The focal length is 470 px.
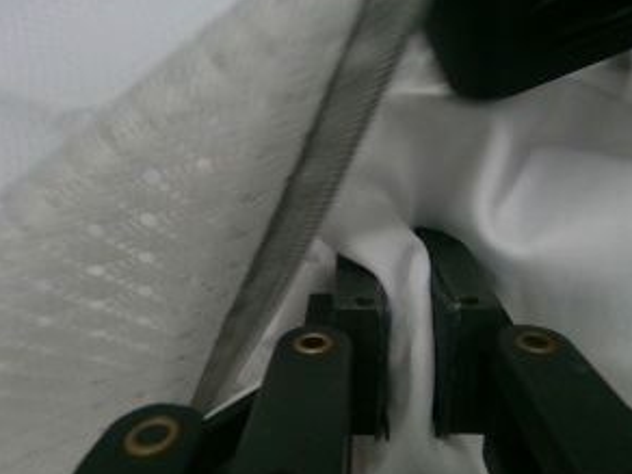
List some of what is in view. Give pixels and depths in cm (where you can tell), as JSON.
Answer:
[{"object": "mesh", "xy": [107, 252]}, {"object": "white cloth", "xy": [583, 252], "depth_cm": 11.1}]

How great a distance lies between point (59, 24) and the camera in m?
0.277

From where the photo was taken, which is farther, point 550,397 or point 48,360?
point 48,360

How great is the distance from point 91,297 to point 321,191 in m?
0.083

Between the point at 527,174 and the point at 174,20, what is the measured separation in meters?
0.228

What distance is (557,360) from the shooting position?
2.46 inches

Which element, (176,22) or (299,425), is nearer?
(299,425)

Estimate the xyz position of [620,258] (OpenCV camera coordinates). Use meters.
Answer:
(0.077, 0.005, 0.113)

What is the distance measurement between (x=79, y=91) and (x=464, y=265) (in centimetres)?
22.6

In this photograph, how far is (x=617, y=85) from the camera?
133mm

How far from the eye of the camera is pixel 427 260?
3.55 inches

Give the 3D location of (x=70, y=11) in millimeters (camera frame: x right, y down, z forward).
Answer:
(-142, -131, 284)

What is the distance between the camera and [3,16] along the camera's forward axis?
0.940 ft

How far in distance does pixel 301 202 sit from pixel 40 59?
231 millimetres

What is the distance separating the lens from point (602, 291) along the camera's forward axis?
10.9 centimetres

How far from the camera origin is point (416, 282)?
0.087 metres

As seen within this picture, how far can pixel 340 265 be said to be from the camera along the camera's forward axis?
9.4 centimetres

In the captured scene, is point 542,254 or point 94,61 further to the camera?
point 94,61
